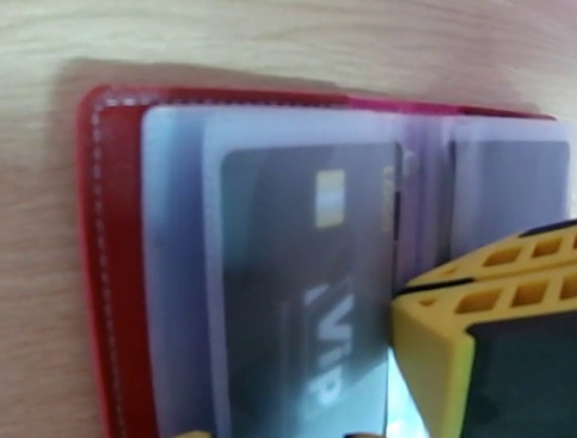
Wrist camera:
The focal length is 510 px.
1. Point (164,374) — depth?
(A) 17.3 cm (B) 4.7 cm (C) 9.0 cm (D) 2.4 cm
C
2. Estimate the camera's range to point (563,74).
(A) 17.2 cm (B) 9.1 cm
A
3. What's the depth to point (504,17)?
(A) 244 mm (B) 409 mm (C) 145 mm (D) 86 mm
C
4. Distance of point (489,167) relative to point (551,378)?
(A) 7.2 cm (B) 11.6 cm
A
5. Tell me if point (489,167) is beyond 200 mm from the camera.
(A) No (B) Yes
A
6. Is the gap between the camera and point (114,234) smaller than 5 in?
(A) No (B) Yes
B
